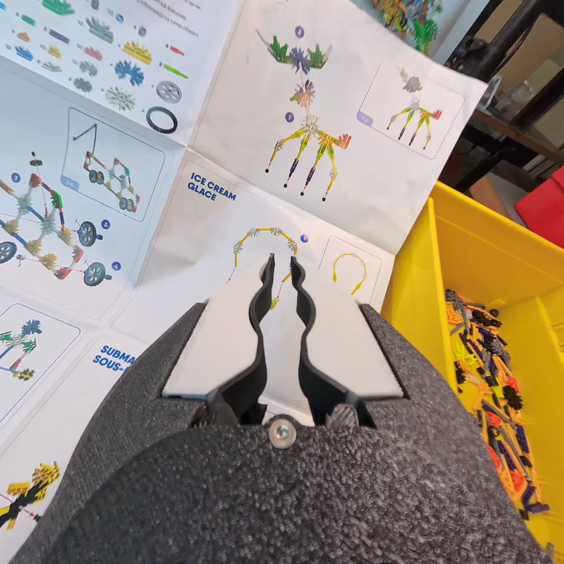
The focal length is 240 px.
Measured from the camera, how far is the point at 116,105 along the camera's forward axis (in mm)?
153

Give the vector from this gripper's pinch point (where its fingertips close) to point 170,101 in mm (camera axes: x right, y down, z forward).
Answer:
(-74, -105, 3)

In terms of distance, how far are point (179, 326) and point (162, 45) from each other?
183mm

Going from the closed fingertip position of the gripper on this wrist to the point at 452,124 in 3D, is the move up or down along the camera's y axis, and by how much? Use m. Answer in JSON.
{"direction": "up", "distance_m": 0.112}

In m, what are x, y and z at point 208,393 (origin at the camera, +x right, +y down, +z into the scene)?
(-0.020, 0.030, 0.064)

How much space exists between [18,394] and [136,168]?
0.154m

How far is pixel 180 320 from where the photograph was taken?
88 mm

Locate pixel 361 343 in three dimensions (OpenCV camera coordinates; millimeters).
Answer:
(26, 20, 78)

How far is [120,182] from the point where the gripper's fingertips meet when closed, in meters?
0.128

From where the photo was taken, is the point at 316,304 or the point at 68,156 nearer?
the point at 316,304

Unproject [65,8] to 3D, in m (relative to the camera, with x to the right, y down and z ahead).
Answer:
(-0.128, -0.162, 0.140)

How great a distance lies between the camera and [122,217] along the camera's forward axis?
0.173 m

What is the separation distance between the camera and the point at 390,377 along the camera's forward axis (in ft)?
0.223

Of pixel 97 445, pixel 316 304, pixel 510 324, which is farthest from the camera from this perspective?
pixel 510 324

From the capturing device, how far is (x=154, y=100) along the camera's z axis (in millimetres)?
155

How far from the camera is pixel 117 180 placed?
167 mm

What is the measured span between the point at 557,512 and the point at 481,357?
0.124m

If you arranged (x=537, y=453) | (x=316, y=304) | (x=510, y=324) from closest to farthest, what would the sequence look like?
(x=316, y=304) → (x=537, y=453) → (x=510, y=324)

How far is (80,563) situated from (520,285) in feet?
1.261

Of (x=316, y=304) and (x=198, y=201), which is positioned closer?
(x=316, y=304)

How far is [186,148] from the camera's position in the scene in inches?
6.39

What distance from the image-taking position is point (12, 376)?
138 mm

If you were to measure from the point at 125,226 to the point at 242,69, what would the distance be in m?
0.138

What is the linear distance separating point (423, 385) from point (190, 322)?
7.7cm

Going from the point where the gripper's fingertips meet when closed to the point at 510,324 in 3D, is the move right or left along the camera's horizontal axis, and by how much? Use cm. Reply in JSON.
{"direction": "right", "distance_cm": 27.4}

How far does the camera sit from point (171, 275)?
0.600 feet

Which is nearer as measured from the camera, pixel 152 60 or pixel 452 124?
pixel 152 60
